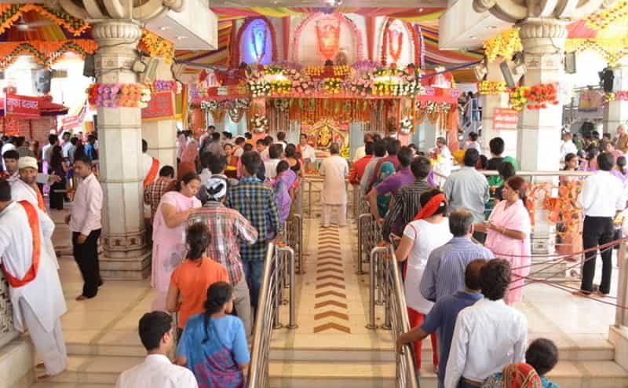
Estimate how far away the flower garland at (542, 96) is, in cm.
721.1
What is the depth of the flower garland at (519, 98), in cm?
735.9
